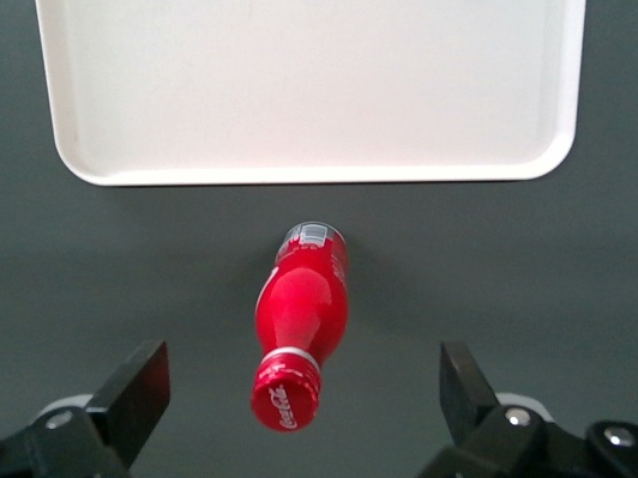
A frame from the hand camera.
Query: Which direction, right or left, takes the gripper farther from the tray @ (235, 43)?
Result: right
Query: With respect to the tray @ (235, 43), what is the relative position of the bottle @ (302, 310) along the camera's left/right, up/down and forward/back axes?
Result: right by 2.1 inches, then down by 6.6 inches, then back by 3.7 inches
